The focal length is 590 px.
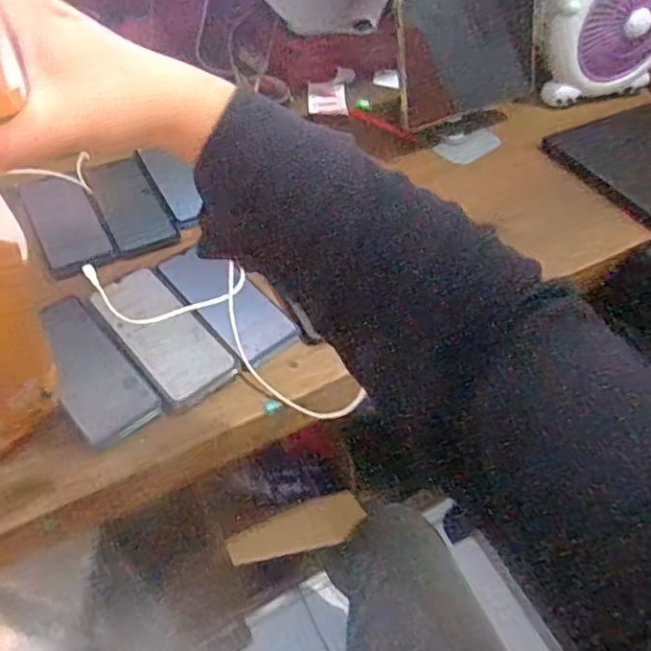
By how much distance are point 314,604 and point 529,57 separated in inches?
38.70

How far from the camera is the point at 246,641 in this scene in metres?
1.094

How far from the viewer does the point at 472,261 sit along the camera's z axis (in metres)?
0.393

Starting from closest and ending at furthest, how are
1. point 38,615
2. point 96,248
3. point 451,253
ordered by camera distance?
point 451,253, point 96,248, point 38,615

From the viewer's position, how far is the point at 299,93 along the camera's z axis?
87.6cm

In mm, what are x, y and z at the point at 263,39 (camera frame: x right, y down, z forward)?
(-95, -429, 838)

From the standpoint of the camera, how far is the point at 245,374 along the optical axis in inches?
22.43

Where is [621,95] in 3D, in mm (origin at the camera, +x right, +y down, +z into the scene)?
(457, -368, 965)

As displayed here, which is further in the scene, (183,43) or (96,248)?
(183,43)

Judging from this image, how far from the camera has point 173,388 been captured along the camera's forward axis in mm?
540

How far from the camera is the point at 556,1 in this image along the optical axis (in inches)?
32.87

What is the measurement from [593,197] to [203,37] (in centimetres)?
60.0

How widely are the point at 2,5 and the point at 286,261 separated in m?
0.273

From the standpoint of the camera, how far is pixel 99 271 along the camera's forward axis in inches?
23.78

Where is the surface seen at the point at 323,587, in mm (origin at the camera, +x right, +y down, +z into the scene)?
(-15, 460, 1144)

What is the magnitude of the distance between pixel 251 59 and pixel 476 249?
2.027 ft

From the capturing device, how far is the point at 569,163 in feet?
2.774

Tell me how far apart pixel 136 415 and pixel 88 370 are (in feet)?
0.210

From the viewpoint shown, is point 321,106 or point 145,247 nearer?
point 145,247

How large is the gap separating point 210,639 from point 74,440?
0.706m

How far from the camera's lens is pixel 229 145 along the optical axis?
465 mm

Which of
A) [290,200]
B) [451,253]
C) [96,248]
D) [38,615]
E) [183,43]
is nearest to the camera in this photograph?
[451,253]

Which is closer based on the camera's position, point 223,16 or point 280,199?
point 280,199
